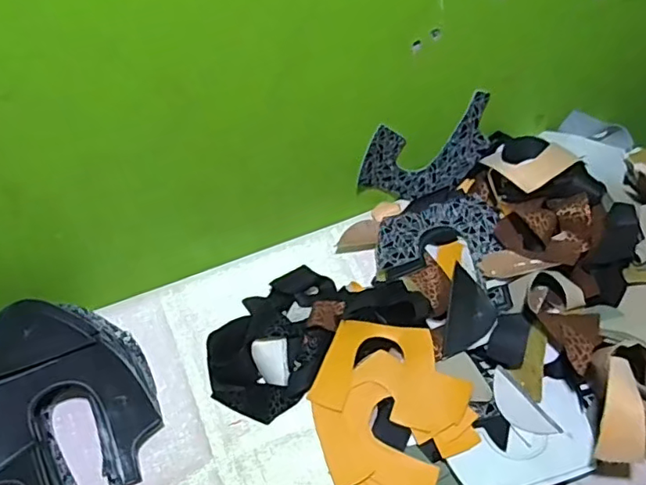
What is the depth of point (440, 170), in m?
0.785
